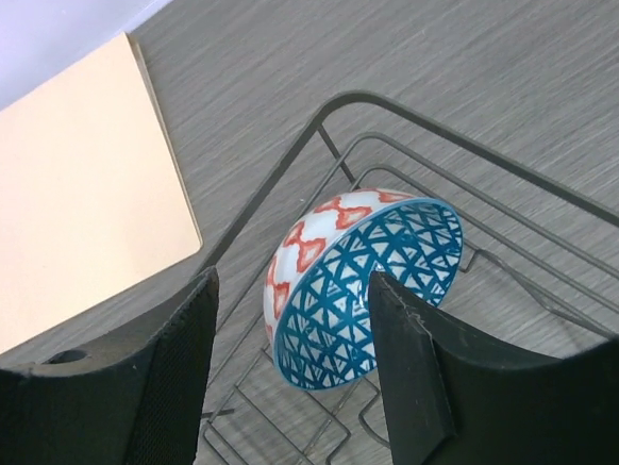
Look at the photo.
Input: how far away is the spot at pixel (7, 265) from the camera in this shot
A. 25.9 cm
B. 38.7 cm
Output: B
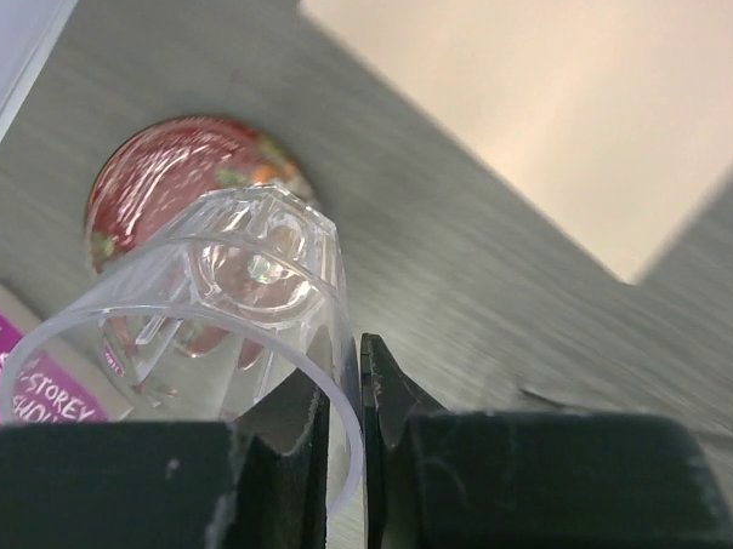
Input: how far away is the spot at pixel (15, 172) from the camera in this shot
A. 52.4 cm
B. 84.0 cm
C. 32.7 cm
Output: C
